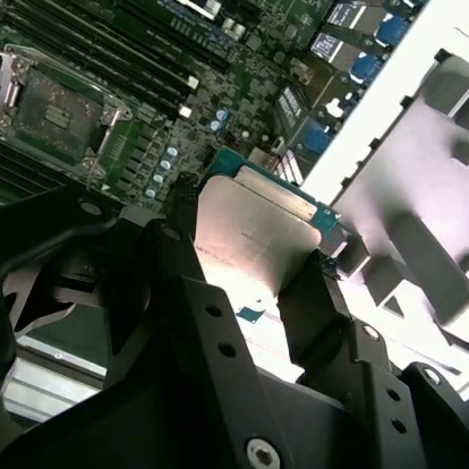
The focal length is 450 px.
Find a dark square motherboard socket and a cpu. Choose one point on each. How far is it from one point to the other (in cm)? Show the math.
Dark square motherboard socket: pixel (64, 108), depth ≈ 34.9 cm
Cpu: pixel (256, 232), depth ≈ 14.6 cm
Difference in the image plane ≈ 17.3 cm
Depth difference = 34.9 - 14.6 = 20.3 cm
Distance = sqrt(difference in the image plane^2 + depth difference^2) = sqrt(17.3^2 + 20.3^2) = 26.7 cm
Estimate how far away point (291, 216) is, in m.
0.145
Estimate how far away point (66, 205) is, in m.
0.102
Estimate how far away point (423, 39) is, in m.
0.187
